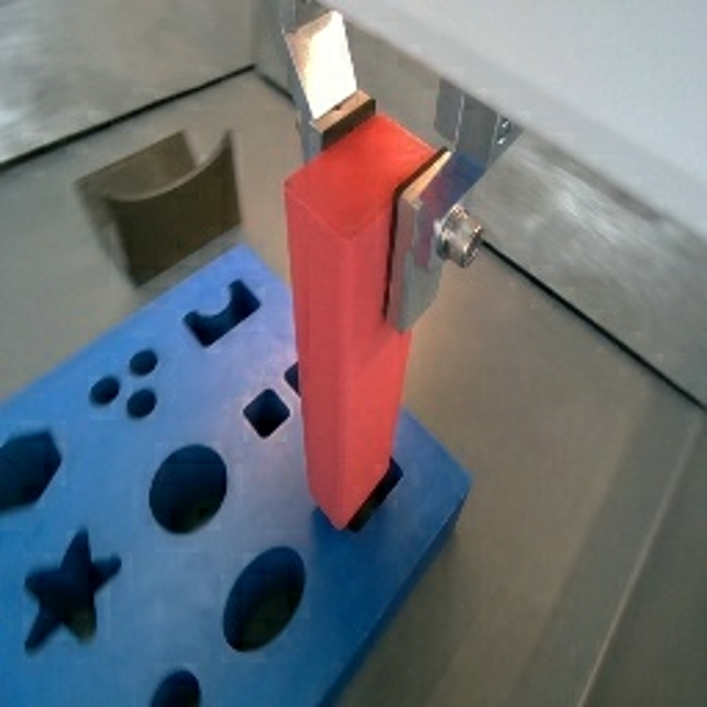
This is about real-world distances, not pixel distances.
**Question:** how far pixel (285, 653) from pixel (600, 266)
**Answer:** roughly 0.364 metres

**Question:** Give me the depth of pixel (476, 680).
**Answer:** roughly 0.246 metres

**Question:** How much is the distance from pixel (564, 479) to pixel (120, 73)?
**Answer:** roughly 0.599 metres

**Question:** Give me the depth of pixel (285, 653).
**Answer:** roughly 0.204 metres

**Question:** If you measured from the camera, would pixel (120, 73) or pixel (64, 354) be closer?
**Answer:** pixel (64, 354)

